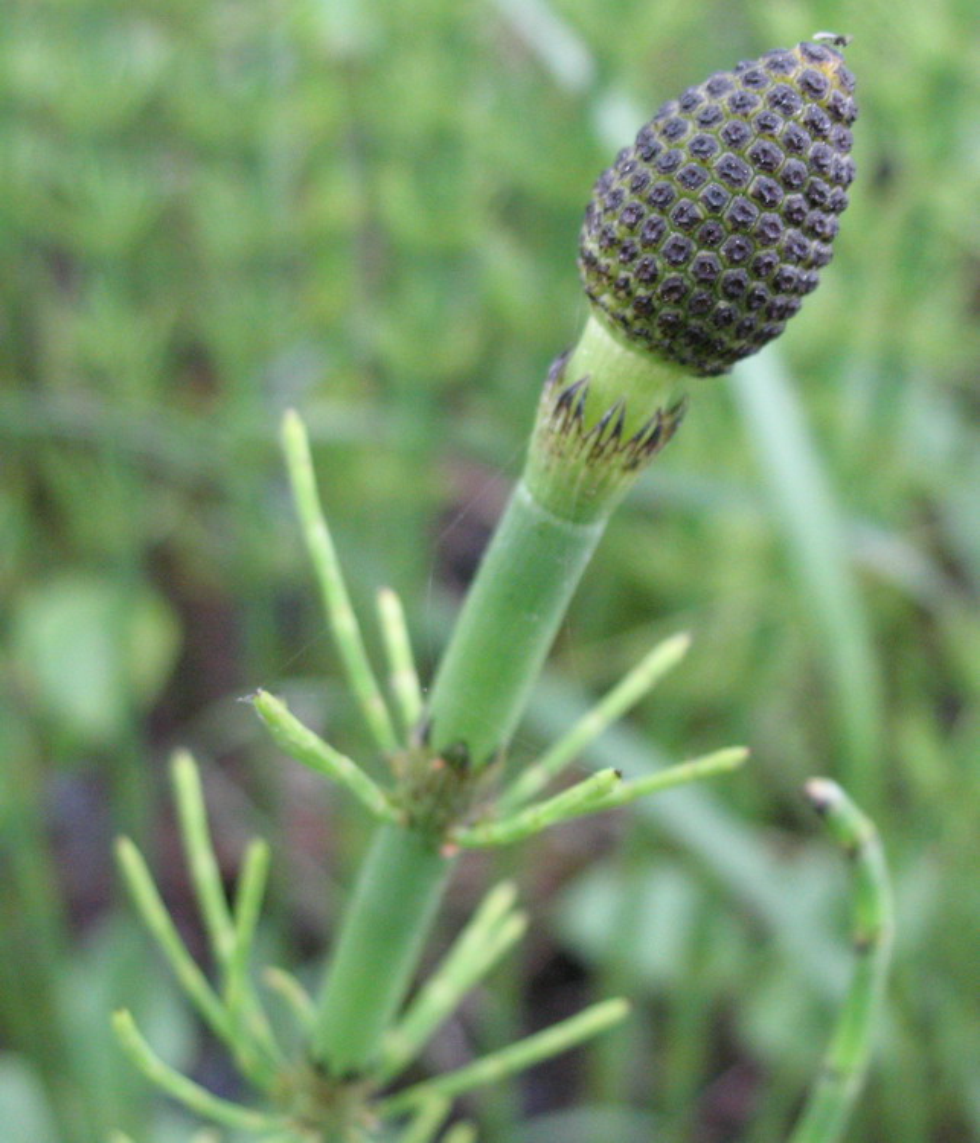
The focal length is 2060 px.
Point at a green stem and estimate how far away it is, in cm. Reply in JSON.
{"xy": [494, 663], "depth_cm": 11.7}
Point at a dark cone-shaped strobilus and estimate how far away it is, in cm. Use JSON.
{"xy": [723, 211], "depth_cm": 10.6}
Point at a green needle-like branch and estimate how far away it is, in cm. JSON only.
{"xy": [334, 584], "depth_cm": 12.6}
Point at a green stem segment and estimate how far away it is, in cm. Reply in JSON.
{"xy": [508, 625], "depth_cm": 11.7}
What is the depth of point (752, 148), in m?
0.106
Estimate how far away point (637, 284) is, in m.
0.108
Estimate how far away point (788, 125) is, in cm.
10.6
